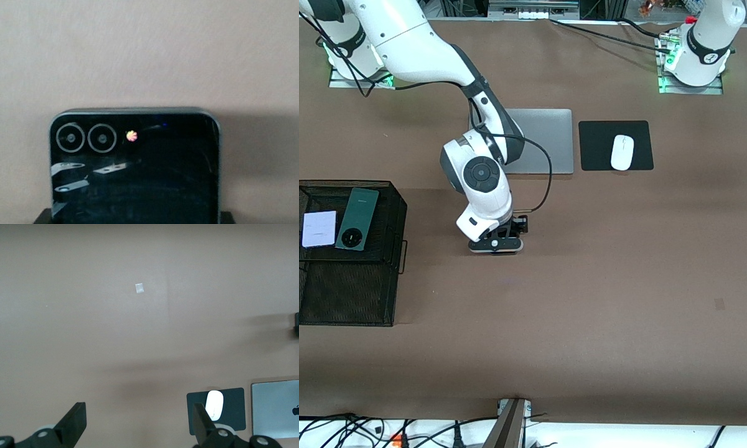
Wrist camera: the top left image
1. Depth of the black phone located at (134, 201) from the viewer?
Roughly 5.4 in.
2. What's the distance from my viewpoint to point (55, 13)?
Roughly 6.0 in.
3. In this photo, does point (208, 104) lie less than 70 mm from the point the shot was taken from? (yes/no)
No.
